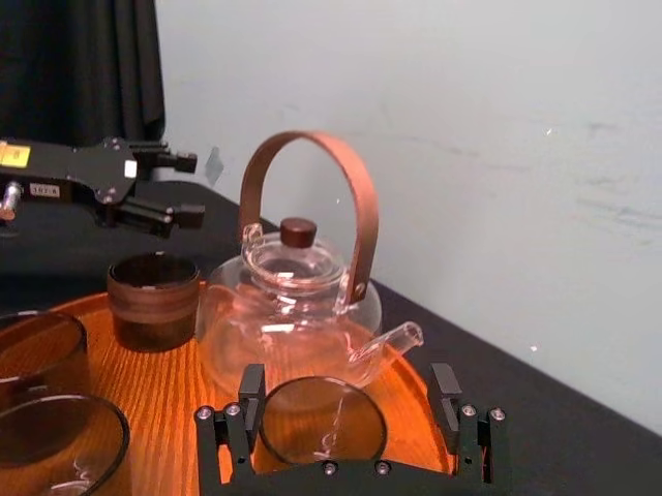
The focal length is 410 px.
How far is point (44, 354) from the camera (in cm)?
26.6
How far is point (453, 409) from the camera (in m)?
0.157
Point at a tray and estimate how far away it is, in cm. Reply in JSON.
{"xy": [157, 388], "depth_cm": 29.4}
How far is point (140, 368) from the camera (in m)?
0.311
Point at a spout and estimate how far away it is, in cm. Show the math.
Pixel: (368, 361)
Edge pixels: (375, 338), (392, 362)
Size in the image = √((392 − 375)² + (362 − 338)²) = 29 px
True size ≈ 1.9 cm
Distance = focal length × true size ÷ size in the image = 410 × 1.9 ÷ 29 = 26.9 cm
